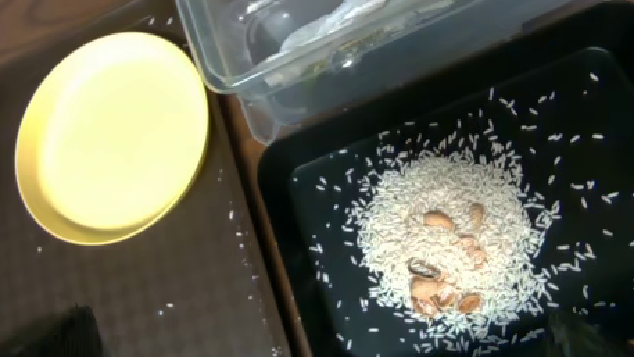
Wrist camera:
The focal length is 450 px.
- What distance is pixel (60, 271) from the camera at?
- around 37.3cm
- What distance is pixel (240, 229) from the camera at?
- around 34.3cm
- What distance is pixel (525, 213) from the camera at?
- around 29.7cm
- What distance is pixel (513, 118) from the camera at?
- around 31.4cm
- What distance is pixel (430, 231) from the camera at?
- around 30.9cm
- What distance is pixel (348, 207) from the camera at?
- around 32.7cm
